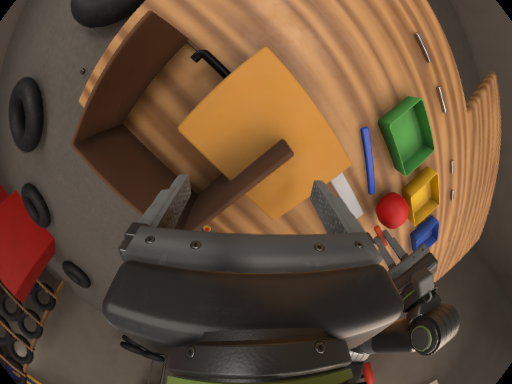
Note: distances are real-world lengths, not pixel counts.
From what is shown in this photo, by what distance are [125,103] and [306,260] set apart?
0.954 feet

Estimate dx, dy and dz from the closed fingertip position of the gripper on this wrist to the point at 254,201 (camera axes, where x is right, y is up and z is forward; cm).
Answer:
(0.2, -1.7, 8.3)

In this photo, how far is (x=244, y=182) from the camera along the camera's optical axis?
0.626ft

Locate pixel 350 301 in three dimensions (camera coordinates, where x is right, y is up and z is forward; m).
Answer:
(0.031, -0.036, 0.048)

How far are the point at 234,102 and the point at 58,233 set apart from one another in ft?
10.722

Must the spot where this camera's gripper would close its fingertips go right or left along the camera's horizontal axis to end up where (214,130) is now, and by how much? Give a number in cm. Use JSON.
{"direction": "left", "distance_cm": 4.3}

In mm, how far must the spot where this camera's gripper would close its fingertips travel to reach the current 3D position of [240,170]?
65

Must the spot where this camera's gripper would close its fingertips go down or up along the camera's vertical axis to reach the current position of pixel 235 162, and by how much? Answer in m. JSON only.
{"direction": "up", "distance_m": 0.030}

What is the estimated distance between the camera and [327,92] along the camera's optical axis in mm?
237

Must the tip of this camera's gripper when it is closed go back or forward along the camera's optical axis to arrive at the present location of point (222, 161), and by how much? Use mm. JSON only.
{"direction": "forward", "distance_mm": 53}

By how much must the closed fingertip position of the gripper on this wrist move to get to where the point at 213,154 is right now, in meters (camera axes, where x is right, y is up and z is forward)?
(-0.047, 0.040, 0.048)

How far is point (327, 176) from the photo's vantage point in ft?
0.758

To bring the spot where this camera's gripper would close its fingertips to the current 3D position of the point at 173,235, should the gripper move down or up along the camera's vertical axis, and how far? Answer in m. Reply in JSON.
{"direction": "down", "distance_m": 0.023}

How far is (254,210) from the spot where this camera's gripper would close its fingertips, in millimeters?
180

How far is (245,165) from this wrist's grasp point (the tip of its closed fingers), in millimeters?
64

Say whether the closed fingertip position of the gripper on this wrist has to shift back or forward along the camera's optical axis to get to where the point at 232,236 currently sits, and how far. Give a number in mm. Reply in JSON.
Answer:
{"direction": "back", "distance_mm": 89}

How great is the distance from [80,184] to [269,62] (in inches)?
78.04

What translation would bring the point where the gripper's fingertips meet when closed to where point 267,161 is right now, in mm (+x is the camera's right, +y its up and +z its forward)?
(15, 26, 22)

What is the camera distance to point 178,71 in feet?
0.704

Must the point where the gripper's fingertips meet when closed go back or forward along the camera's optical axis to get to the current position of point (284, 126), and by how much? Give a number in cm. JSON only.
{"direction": "forward", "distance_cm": 3.4}
